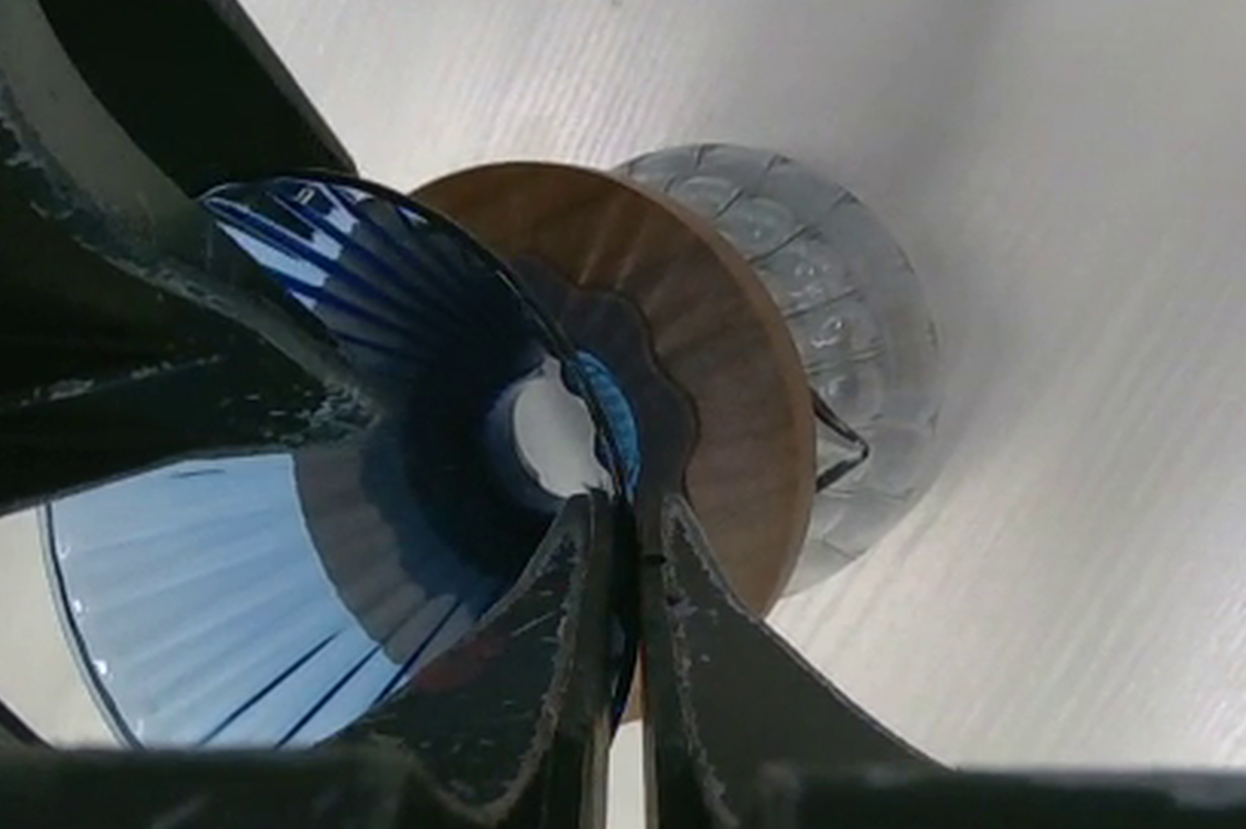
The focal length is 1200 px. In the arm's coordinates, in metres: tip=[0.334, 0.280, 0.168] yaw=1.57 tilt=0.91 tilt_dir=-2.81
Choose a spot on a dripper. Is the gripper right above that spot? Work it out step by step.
Dripper: at (269, 534)
Where the gripper would land: (743, 478)
Error right in the picture ≈ -0.080 m
Error up in the picture ≈ -0.012 m
Picture right, in the arm's axes = (cos(yaw), sin(yaw)) = (cos(1.57), sin(1.57)) = (0.001, 1.000)
Picture up, in the arm's axes = (-sin(yaw), cos(yaw)) = (-1.000, 0.001)
Move = error right × picture right + error up × picture up = -0.080 × (0.001, 1.000) + (-0.012) × (-1.000, 0.001) = (0.012, -0.080) m
Target = tip + move = (0.334, 0.280) + (0.012, -0.080) = (0.346, 0.200) m
Distance to move = √(0.012² + (-0.080)²) = 0.081 m
Lined up (within 0.02 m)? 0.081 ≥ 0.02, so no
